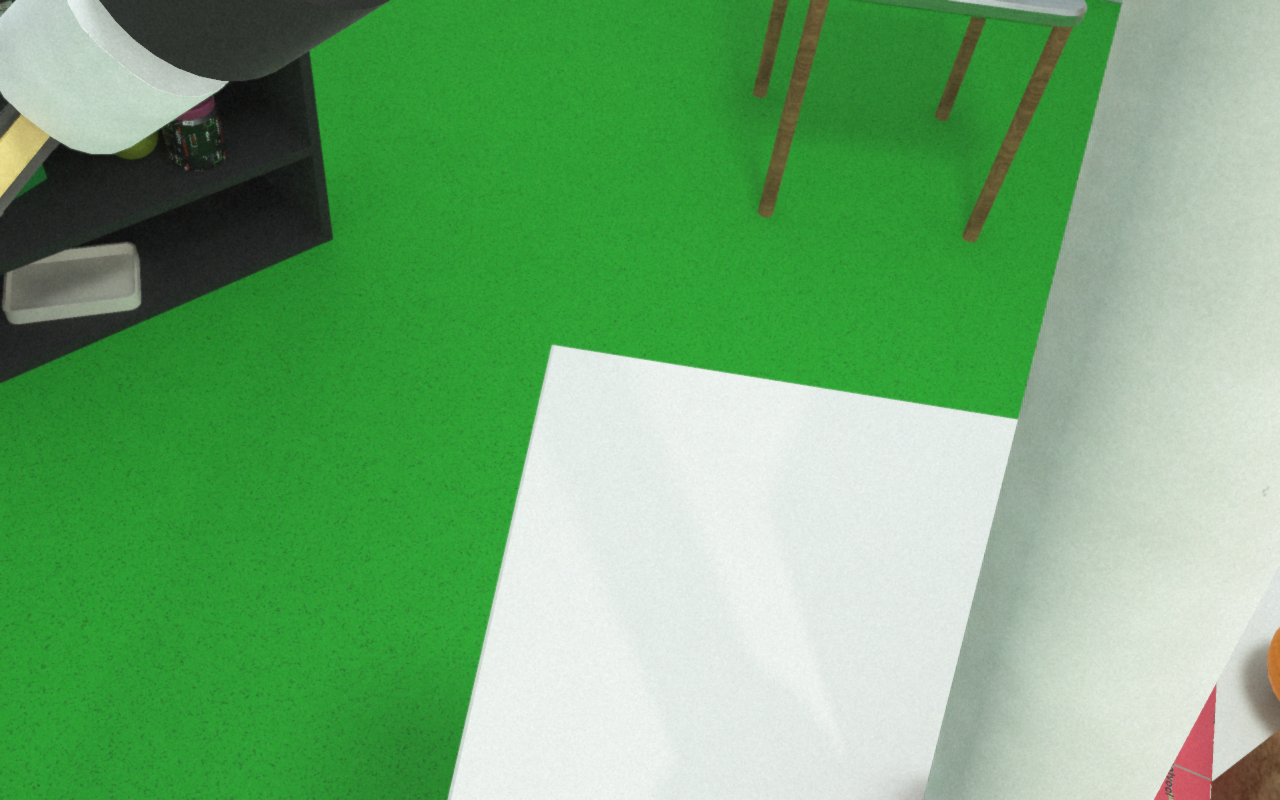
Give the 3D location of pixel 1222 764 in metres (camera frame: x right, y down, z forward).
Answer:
(0.327, 0.205, 0.617)

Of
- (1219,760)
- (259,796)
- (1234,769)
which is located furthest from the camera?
(259,796)

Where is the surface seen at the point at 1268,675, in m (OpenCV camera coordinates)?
(0.367, 0.161, 0.640)

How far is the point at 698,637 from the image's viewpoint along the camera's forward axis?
0.631 m

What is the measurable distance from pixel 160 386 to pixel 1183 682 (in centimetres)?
158.4

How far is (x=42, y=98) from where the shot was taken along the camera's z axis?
0.312 m

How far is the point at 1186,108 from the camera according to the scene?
0.136 meters

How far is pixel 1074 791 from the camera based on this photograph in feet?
0.745

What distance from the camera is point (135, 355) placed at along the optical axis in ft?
5.265

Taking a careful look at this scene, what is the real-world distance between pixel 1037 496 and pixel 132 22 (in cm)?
24.5

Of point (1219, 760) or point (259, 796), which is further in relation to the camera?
point (259, 796)

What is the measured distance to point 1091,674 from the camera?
0.664ft

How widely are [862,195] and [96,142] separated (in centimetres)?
185.0

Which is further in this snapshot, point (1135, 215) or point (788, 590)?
point (788, 590)

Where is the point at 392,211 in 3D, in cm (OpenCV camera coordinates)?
(-42.3, -32.2, 187.6)

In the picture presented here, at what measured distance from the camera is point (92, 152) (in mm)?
336

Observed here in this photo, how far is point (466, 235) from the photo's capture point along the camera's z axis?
1.858 meters

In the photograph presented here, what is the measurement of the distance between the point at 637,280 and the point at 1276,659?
1310 millimetres

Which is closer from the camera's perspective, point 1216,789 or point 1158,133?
point 1158,133

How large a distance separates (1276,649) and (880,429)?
265mm

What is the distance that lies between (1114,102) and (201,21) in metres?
0.217

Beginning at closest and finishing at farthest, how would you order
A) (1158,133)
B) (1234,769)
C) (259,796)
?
1. (1158,133)
2. (1234,769)
3. (259,796)

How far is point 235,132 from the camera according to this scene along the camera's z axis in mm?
1660
